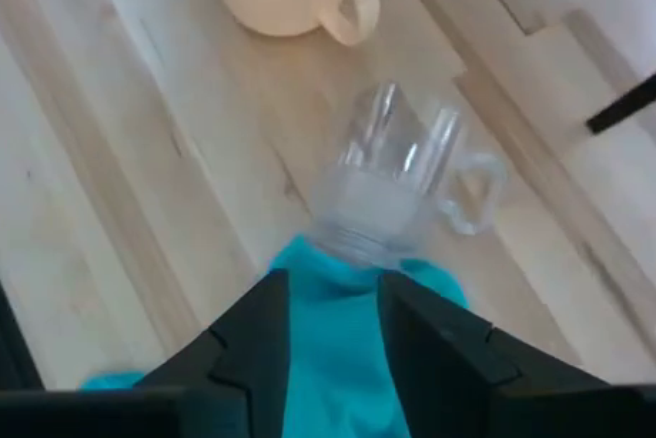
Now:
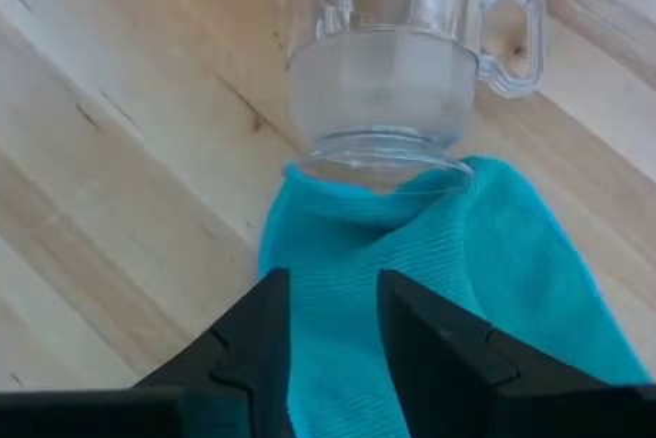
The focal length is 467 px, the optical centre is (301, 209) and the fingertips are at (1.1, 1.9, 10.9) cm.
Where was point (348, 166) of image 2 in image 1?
[334, 249]
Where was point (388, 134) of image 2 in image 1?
[364, 238]
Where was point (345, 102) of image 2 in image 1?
[344, 208]
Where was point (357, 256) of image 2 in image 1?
[326, 305]
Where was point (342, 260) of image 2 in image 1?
[316, 305]
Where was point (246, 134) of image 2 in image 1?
[280, 196]
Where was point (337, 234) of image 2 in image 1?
[318, 287]
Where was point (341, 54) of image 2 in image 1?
[348, 178]
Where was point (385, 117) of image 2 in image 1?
[365, 226]
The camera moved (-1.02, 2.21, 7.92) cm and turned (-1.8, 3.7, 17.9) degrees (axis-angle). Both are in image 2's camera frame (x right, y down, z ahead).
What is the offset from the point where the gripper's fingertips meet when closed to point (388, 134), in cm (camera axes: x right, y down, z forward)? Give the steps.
Match in image 1: (364, 238)
Lens distortion: small
With the camera's turn undone = (364, 238) rotated by (1.8, -3.7, -17.9) degrees = (337, 207)
Parallax in y = 207 - 134 = 73 px
Pixels from centre = 207 - 209 = -2 px
Depth = (focal length * move down - pixels from centre * move ahead) / parallax = (467 * 2.21 - (-2) * 7.92) / 73 = (1032.07 - (-15.84)) / 73 = 1047.91 / 73 = 14.4 cm
Right of the camera = (x - centre x) * depth / focal length = (388 - 301) * 14.4 / 467 = 2.7 cm
Down from the camera = (y - centre y) * depth / focal length = (134 - 209) * 14.4 / 467 = -2.3 cm
From the fingertips = (right, down, depth) - fingertips = (2.7, -2.3, 14.4) - (1.1, 1.9, 10.9) = (1.6, -4.2, 3.5) cm
Between the fingers? no
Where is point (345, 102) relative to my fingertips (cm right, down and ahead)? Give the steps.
Match in image 1: (344, 208)
Lens distortion: small
With the camera's turn undone = (344, 208) rotated by (1.8, -3.7, -17.9) degrees = (310, 185)
Parallax in y = 185 - 102 = 83 px
Pixels from centre = 185 - 209 = -24 px
Depth = (focal length * move down - pixels from centre * move ahead) / parallax = (467 * 2.21 - (-24) * 7.92) / 83 = (1032.07 - (-190.08)) / 83 = 1222.15 / 83 = 14.7 cm
Right of the camera = (x - centre x) * depth / focal length = (345 - 301) * 14.7 / 467 = 1.4 cm
Down from the camera = (y - centre y) * depth / focal length = (102 - 209) * 14.7 / 467 = -3.4 cm
From the fingertips = (right, down, depth) - fingertips = (1.4, -3.4, 14.7) - (1.1, 1.9, 10.9) = (0.3, -5.3, 3.8) cm
Between the fingers? no
